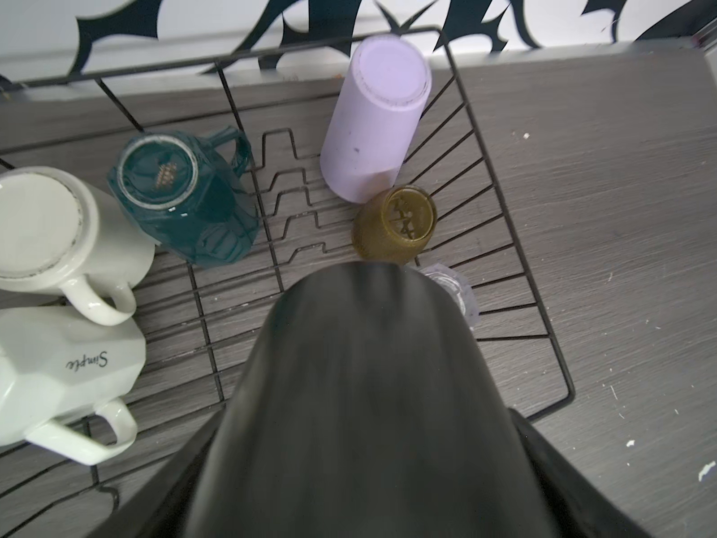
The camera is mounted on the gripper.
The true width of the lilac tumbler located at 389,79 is 6.5 centimetres.
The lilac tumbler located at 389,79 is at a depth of 20.5 centimetres.
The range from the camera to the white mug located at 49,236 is 19.4 centimetres.
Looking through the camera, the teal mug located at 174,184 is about 18.5 centimetres away.
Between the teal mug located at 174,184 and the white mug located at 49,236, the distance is 9.2 centimetres.
